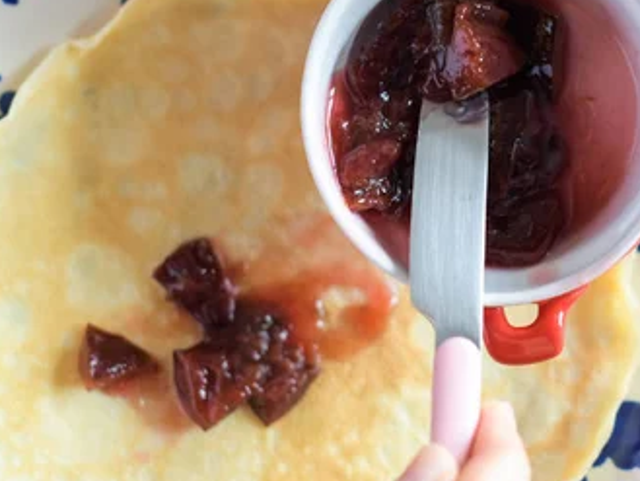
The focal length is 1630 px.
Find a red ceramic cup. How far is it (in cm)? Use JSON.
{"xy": [590, 111], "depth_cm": 35.7}
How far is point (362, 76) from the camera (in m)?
0.348
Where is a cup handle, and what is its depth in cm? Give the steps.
Location: (532, 333)
Opposite edges: (487, 351), (586, 289)
Apparent size = sqrt((586 - 487)^2 + (351 - 289)^2) = 117 px
Physical size: about 2.5 cm
Distance from the camera = focal length * physical size / apparent size = 1630 * 2.5 / 117 = 34.8 cm
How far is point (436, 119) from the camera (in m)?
0.346
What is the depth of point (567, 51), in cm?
35.7
